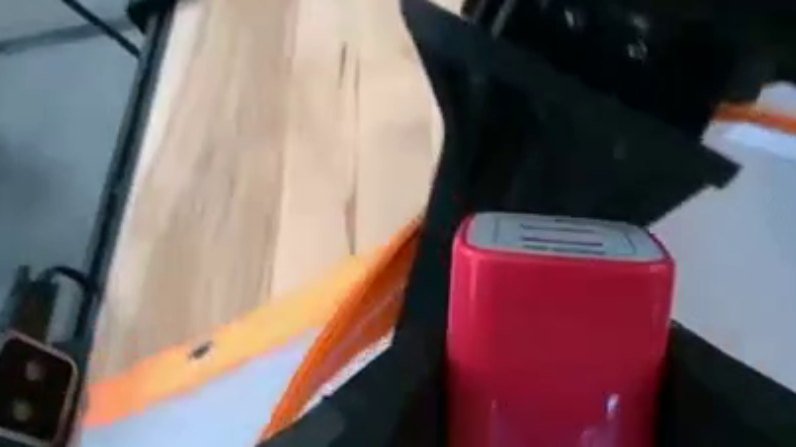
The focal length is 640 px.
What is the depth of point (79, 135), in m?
1.513
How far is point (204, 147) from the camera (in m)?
0.388
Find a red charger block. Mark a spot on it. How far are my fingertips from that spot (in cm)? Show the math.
Where the fingertips would meet: pixel (553, 352), depth ≈ 10.9 cm
Red charger block: pixel (559, 301), depth ≈ 8.5 cm
Ahead = object depth − fingertip depth = 8.5 − 10.9 = -2.4 cm
Right of the fingertips ≈ -0.1 cm
Down from the fingertips ≈ -1.1 cm
Straight-line distance = √(ahead² + right² + down²) = √((-2.4)² + (-0.1)² + (-1.1)²) = 2.6 cm
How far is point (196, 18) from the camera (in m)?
0.458
